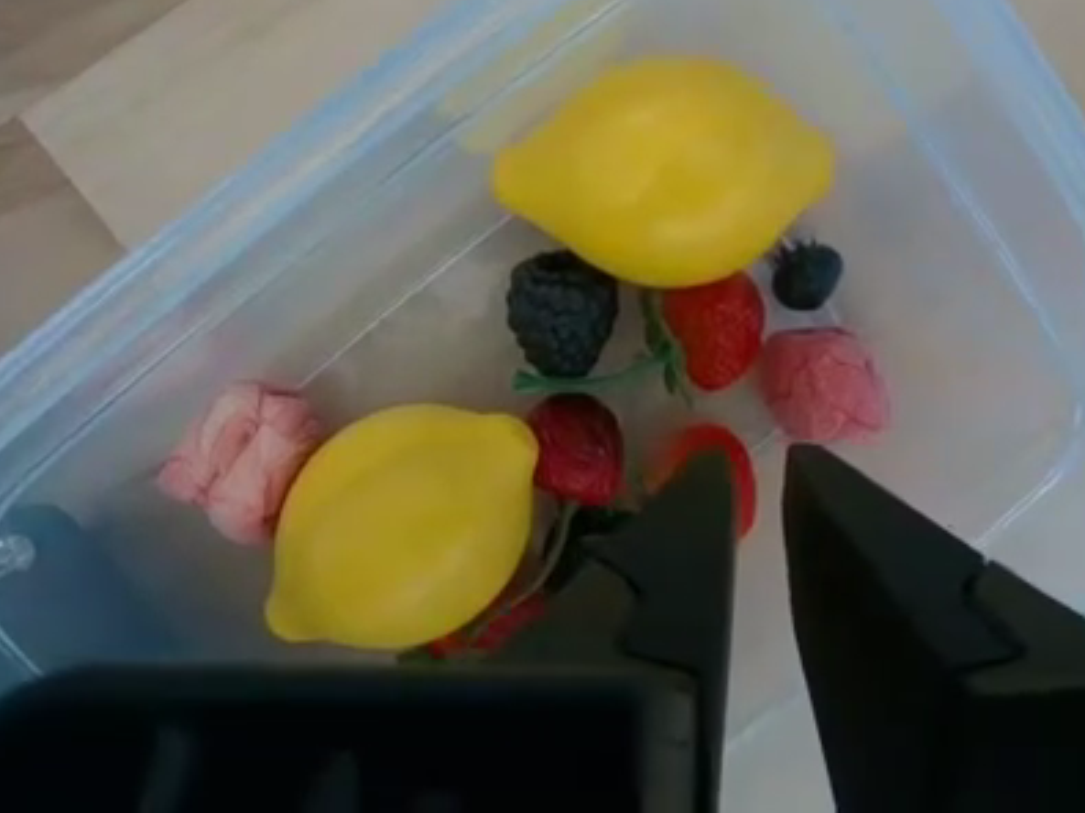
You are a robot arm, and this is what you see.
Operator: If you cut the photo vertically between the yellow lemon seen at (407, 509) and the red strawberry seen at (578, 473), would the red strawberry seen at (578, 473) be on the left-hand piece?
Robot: no
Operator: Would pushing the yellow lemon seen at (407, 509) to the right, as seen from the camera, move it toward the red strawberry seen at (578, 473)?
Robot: yes
